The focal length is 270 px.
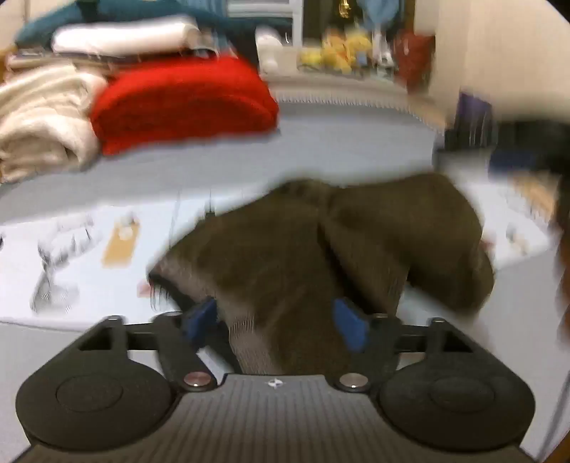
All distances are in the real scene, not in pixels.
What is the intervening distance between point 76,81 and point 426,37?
1636 mm

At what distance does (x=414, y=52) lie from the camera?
41.60 inches

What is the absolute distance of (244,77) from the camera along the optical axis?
0.692 metres

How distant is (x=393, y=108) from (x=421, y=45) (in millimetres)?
560

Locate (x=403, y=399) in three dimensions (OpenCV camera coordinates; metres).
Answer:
(0.030, 0.038, 0.050)

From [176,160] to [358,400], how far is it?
28.28 inches

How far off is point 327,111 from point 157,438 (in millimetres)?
1025

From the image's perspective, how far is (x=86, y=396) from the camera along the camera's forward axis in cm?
4.3

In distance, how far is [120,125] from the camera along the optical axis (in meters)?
0.710

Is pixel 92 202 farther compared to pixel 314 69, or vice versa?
pixel 314 69

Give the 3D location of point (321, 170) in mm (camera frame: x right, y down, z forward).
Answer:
(97, -156, 585)

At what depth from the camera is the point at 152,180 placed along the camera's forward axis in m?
0.588

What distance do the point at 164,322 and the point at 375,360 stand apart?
77mm

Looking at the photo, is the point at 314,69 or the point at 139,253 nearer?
the point at 139,253

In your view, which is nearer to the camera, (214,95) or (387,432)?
(387,432)

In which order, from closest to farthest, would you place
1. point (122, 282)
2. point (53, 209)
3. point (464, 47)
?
point (122, 282), point (53, 209), point (464, 47)

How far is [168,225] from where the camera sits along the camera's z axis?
465 mm

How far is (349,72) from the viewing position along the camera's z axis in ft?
3.824

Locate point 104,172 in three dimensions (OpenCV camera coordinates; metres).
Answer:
(-0.518, -0.196, 0.650)

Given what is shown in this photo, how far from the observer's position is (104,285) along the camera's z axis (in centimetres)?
36.3

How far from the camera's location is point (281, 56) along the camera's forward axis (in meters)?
1.109

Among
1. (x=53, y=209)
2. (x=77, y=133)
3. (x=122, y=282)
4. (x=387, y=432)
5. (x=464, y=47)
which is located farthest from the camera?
(x=464, y=47)

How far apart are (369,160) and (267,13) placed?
714mm
